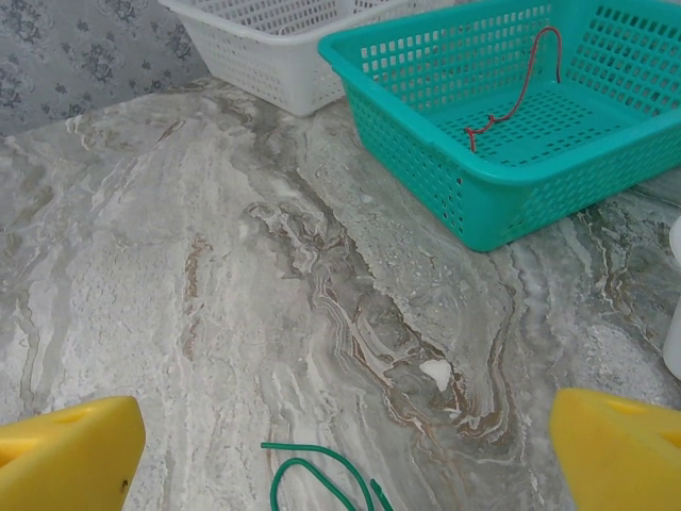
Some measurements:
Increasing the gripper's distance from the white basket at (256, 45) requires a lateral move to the right.
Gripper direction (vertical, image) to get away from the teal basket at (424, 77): down.
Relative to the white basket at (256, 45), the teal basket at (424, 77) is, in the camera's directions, 6.8 in right, 0.8 in down and 1.2 in forward.
